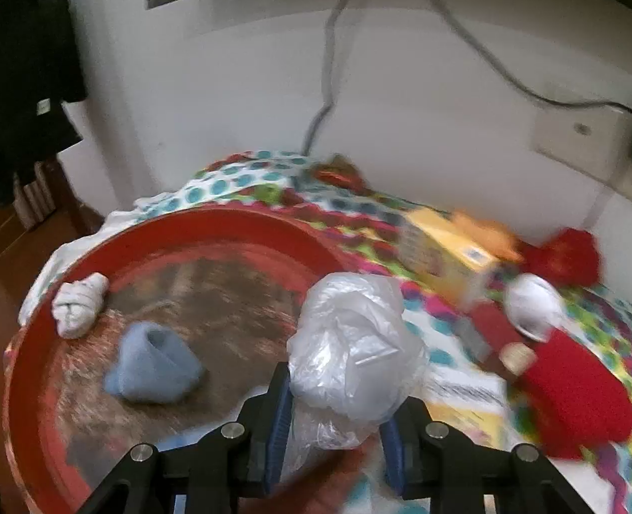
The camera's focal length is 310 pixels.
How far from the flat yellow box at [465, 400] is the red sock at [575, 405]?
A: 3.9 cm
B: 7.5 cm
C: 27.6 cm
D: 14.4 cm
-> B
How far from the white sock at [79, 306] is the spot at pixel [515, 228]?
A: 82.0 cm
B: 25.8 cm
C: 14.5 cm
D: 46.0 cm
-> D
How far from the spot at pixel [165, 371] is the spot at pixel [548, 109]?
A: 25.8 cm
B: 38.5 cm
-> B
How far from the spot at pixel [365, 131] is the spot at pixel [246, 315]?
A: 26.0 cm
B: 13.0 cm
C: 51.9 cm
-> A
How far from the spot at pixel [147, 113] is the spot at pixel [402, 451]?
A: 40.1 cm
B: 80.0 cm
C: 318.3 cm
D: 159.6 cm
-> B
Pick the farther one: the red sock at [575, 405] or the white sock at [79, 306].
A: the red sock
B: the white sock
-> B
